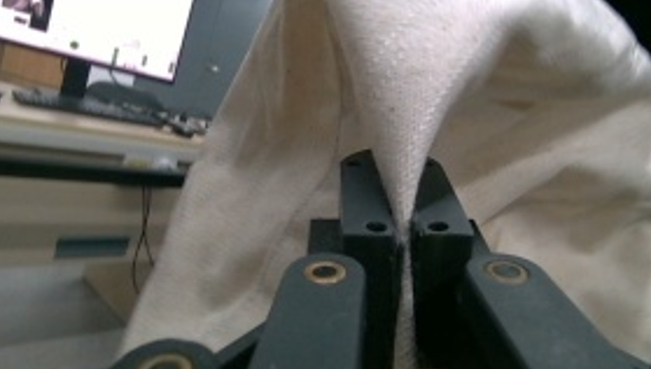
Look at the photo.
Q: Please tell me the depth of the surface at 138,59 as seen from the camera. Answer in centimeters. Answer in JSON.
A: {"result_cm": 182.9}
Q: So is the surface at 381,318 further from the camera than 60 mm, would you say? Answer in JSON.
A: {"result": true}
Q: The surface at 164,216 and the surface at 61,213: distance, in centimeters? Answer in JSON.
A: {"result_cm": 31.5}
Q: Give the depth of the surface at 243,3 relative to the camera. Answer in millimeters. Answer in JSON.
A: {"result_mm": 4696}
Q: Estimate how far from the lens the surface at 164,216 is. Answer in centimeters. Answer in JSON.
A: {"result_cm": 164.8}
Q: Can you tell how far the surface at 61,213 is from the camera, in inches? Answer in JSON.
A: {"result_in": 55.7}
